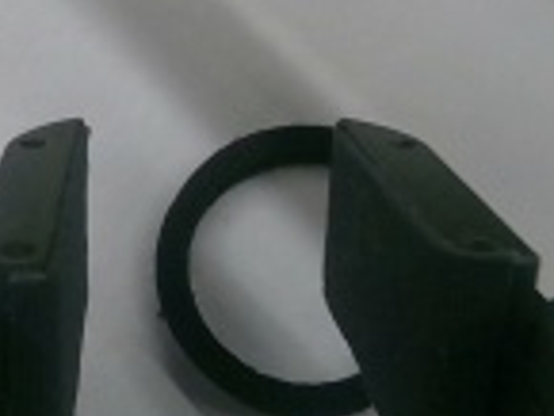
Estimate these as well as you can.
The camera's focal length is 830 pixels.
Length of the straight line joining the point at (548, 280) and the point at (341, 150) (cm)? 5.8 cm
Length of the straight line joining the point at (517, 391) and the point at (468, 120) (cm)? 7.9 cm
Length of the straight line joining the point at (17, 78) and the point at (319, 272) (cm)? 5.9 cm
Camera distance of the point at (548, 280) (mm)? 143 mm
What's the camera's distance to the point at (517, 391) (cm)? 7.6 cm
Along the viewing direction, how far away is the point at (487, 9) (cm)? 15.6 cm
